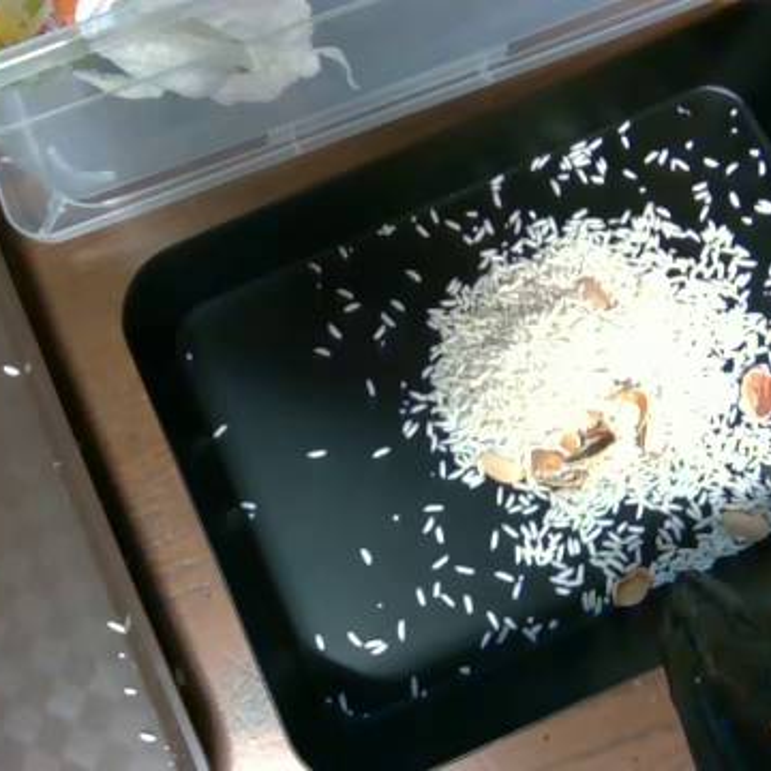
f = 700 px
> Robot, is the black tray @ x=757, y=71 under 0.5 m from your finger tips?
yes
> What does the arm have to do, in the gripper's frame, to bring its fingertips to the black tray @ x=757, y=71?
0.172 m right, 0.070 m up, 0.220 m forward
